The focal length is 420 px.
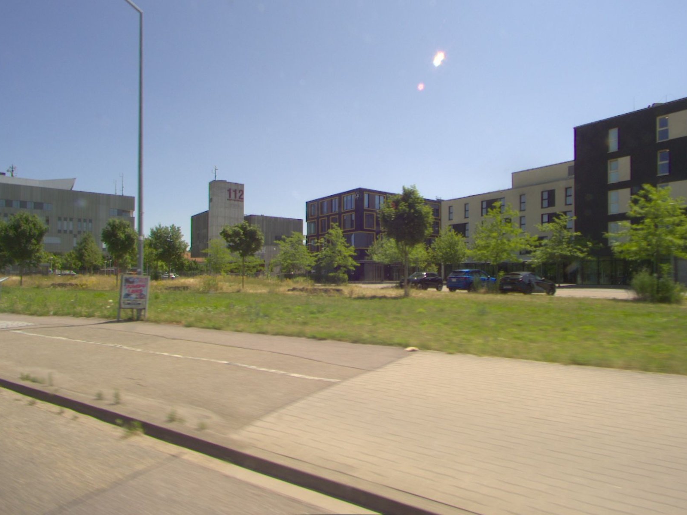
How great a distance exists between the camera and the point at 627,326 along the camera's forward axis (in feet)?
36.0

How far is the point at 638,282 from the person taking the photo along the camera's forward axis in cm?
2167

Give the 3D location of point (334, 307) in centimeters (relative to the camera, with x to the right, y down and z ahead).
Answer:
(-36, 184, 1603)

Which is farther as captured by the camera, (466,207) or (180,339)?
(466,207)

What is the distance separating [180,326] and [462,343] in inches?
263

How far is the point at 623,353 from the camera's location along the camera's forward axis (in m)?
7.01

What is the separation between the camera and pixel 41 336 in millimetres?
8824

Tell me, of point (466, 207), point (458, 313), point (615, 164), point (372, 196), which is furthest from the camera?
point (372, 196)

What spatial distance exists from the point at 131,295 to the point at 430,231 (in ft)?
53.0

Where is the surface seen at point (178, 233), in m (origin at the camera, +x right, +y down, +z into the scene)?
(-19.65, -2.79, 50.33)

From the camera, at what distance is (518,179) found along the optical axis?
64.0 meters

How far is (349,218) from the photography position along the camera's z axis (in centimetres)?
7663

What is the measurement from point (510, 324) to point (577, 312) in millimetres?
4746

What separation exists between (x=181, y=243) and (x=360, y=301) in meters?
36.3

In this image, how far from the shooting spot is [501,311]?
14.9 meters

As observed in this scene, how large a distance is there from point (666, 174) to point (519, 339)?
1587 inches

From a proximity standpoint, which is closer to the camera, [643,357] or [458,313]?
[643,357]

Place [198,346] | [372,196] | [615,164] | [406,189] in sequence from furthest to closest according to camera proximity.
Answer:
1. [372,196]
2. [615,164]
3. [406,189]
4. [198,346]

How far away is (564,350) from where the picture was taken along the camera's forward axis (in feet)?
23.5

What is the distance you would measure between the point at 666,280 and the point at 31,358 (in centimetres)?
2590

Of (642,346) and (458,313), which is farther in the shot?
(458,313)

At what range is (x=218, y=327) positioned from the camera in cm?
985

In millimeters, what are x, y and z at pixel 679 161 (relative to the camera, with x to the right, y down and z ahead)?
(29860, -8214, 37810)
